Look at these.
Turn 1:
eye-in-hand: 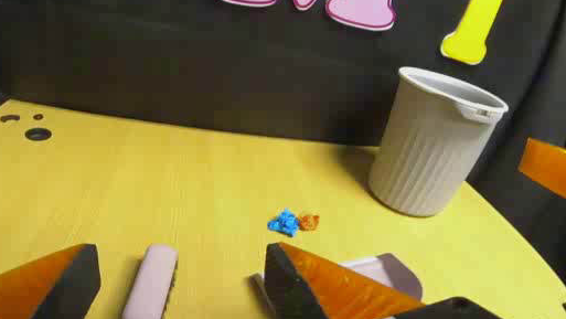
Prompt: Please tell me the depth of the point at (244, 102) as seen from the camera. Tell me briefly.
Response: About 60.9 centimetres.

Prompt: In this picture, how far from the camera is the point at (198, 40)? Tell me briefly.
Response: 51.0 centimetres or so.

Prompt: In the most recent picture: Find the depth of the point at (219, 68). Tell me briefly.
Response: About 55.3 centimetres from the camera.

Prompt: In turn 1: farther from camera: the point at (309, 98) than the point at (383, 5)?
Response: Yes

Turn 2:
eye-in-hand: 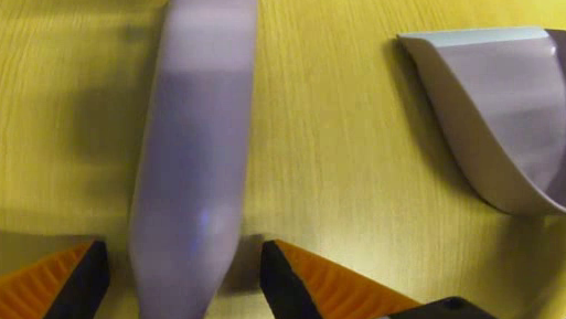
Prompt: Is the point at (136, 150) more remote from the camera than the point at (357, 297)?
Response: Yes

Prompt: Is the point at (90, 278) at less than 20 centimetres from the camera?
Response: Yes

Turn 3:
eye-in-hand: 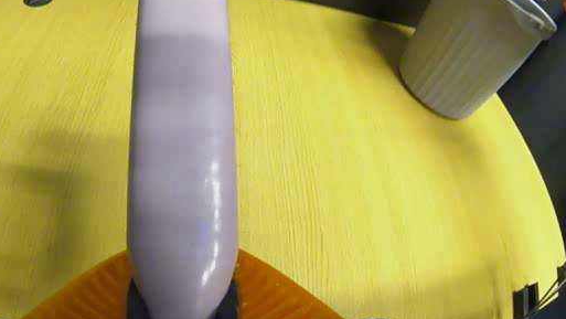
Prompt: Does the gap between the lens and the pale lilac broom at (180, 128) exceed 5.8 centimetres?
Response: Yes

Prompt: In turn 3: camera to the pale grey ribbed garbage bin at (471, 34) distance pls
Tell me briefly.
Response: It's 44.1 centimetres away.

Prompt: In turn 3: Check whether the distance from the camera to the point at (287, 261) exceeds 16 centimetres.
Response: Yes

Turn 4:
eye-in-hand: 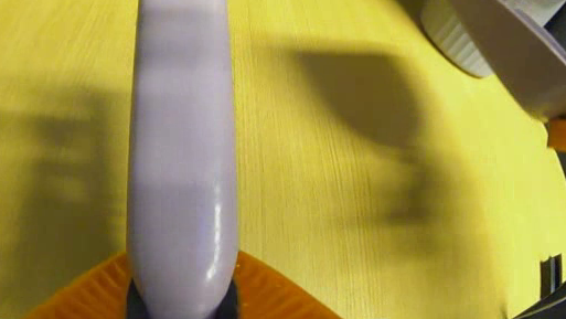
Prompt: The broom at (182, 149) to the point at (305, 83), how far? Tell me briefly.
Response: That's roughly 23.9 centimetres.

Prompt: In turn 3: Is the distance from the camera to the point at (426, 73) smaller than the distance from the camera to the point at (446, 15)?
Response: No

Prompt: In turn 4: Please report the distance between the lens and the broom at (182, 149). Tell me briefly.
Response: The camera is 11.5 centimetres from the broom at (182, 149).

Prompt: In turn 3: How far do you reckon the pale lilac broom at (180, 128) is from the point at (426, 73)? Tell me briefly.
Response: It comes to 52.2 centimetres.

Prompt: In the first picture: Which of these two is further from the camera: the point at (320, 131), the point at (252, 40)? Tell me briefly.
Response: The point at (320, 131), by depth.

